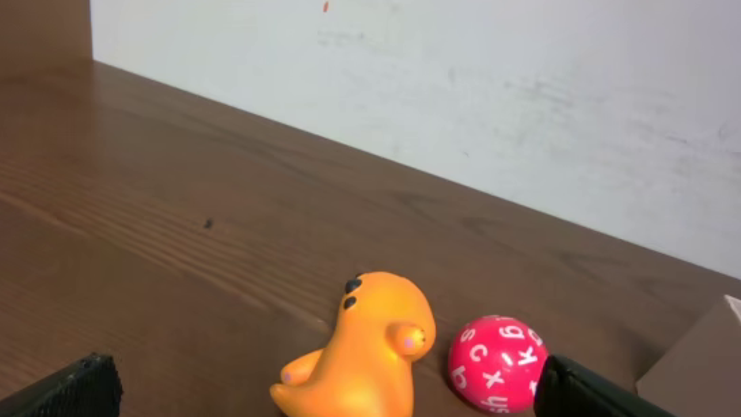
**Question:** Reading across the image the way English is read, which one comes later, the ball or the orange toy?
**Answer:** The ball

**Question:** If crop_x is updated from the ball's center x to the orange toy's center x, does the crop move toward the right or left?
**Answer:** Left

